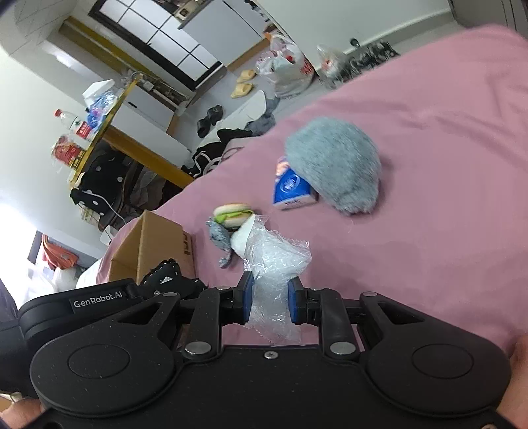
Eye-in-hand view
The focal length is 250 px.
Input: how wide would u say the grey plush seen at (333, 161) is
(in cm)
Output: 9.2 centimetres
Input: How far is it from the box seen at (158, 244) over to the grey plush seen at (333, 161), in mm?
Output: 262 millimetres
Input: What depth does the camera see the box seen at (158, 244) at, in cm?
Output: 32.3 centimetres
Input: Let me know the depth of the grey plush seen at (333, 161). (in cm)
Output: 19.2 centimetres
